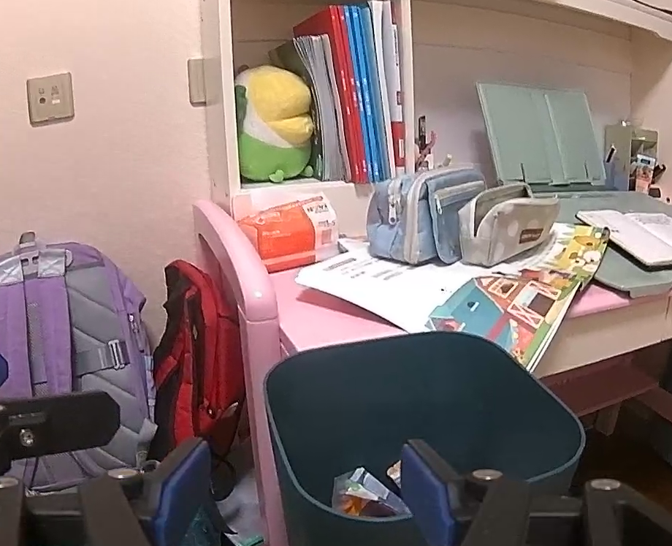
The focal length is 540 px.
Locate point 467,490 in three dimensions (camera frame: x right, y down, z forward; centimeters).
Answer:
(2.5, 4.0, 9.4)

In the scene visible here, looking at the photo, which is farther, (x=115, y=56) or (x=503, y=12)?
(x=503, y=12)

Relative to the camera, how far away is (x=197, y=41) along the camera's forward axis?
895 millimetres

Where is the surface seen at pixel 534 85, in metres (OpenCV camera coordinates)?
(0.445, -0.427, 1.118)

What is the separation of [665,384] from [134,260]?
1365 millimetres

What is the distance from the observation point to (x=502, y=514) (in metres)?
0.08

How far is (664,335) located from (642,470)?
2.692ft

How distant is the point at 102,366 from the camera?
0.81 meters

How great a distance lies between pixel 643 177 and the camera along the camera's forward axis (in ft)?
3.77

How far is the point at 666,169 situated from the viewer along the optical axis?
116.5 cm

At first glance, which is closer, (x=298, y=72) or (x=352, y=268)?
(x=352, y=268)

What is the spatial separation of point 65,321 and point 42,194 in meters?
0.25

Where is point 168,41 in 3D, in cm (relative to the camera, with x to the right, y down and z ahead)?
(-29.1, -41.8, 87.6)

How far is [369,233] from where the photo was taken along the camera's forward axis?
2.188 ft

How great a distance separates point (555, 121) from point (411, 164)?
39.4 centimetres

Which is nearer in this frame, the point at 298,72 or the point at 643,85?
the point at 298,72

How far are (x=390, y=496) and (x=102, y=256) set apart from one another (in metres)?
0.62

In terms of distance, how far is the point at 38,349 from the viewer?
775 mm

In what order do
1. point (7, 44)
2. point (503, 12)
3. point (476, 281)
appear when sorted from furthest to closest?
point (503, 12) → point (7, 44) → point (476, 281)

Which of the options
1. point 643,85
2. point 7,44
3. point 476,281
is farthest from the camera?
point 643,85

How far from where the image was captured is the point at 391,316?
53.2 cm

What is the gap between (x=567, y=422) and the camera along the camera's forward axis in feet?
1.23

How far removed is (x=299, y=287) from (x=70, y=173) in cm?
52.2
